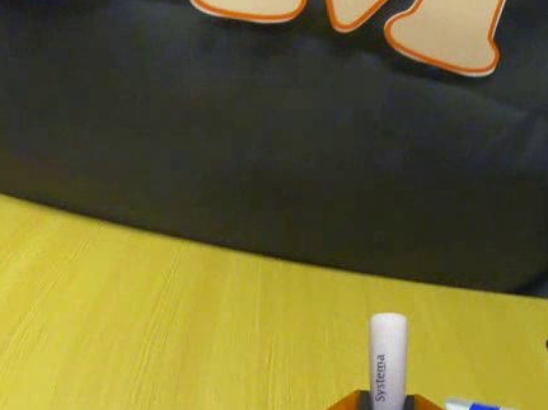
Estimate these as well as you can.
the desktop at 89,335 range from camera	0.381 metres
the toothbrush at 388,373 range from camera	0.122 metres
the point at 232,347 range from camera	0.418 metres
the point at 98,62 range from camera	0.403 metres
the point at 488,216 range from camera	0.529 metres
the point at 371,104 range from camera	0.437 metres
